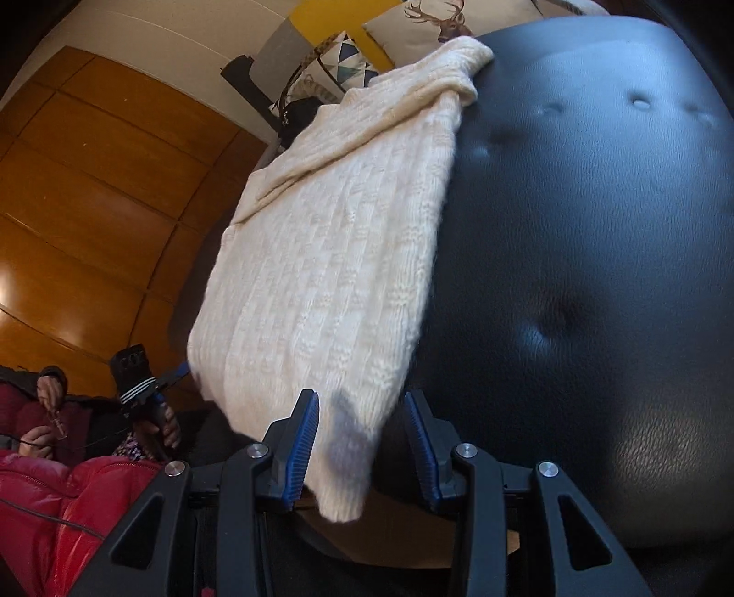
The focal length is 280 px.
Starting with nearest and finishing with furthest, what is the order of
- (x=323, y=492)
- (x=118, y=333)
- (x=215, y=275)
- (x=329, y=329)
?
(x=323, y=492)
(x=329, y=329)
(x=215, y=275)
(x=118, y=333)

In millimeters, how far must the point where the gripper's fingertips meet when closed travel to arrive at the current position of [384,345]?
30

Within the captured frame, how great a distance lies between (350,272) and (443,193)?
0.08 metres

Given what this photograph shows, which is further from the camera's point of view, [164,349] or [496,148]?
[164,349]

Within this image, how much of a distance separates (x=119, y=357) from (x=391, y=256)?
1.461ft

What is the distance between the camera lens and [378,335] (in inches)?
5.78

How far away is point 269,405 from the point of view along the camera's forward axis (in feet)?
0.65

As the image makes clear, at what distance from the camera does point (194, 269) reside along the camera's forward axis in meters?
1.03

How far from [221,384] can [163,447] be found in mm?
251

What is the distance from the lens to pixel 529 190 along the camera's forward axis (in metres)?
0.12

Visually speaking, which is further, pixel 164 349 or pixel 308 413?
pixel 164 349

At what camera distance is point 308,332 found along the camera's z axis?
0.19m

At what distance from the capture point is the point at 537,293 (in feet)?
0.34

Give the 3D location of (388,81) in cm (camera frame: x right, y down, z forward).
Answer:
(3.6, -31.0, 26.8)

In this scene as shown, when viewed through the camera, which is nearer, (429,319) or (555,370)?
(555,370)

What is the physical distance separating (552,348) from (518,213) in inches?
2.86

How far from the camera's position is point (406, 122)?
221mm

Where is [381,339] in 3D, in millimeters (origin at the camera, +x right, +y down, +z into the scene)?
(11, 9, 144)

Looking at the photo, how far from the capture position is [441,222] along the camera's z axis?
15.5 centimetres

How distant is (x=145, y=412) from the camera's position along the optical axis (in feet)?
1.14

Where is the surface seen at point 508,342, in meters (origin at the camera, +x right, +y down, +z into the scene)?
(0.062, 0.009, 0.108)

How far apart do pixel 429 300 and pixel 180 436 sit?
0.48m

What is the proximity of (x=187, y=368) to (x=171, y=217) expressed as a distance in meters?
1.13

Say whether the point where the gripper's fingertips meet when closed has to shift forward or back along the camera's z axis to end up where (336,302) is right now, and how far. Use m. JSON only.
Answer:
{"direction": "forward", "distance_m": 0.050}

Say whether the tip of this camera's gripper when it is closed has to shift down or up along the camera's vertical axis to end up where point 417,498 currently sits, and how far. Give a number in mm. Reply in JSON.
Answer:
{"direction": "down", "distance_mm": 48}

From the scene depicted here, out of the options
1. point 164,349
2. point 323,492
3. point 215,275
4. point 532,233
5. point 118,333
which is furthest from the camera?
point 164,349

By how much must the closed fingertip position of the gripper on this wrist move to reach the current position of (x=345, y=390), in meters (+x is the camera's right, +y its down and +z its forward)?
(-0.010, 0.000, 0.019)
